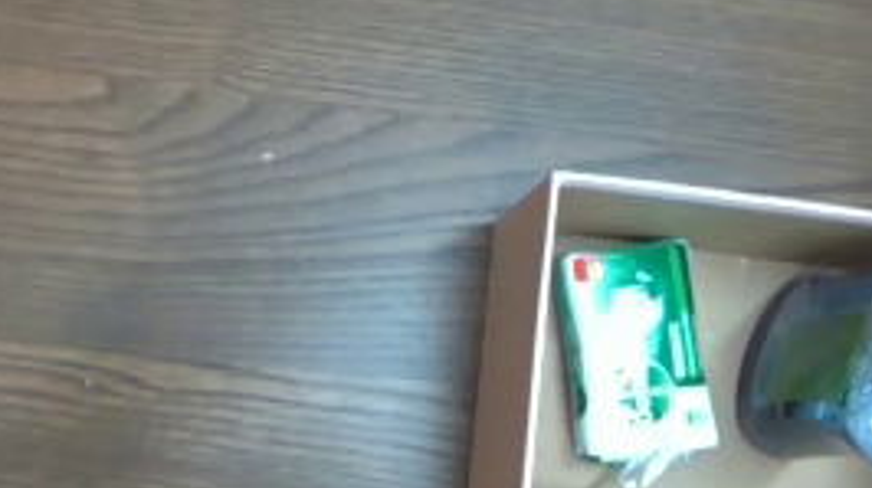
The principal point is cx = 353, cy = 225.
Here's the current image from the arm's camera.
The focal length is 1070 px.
1. What would the coordinates of the green Dettol soap pack be in the camera's reference frame (x forward, y right, z up), in inches?
17.6, 4.5, -1.2
